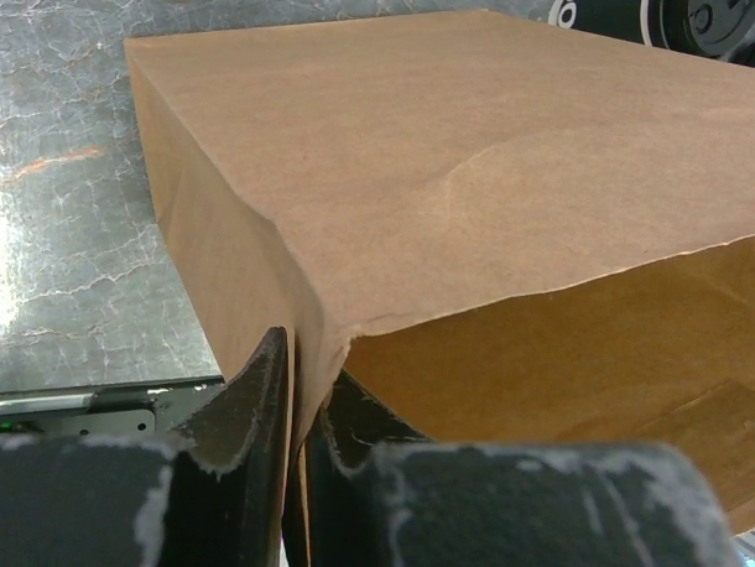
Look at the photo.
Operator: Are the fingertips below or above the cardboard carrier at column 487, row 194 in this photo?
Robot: Below
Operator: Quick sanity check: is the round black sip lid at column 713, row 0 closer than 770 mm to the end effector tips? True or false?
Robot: True
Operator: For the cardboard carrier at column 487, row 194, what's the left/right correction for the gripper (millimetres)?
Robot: Right: 53 mm
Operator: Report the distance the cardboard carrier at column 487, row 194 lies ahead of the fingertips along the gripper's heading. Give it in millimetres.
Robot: About 27 mm
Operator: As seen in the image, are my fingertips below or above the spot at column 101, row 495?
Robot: Above
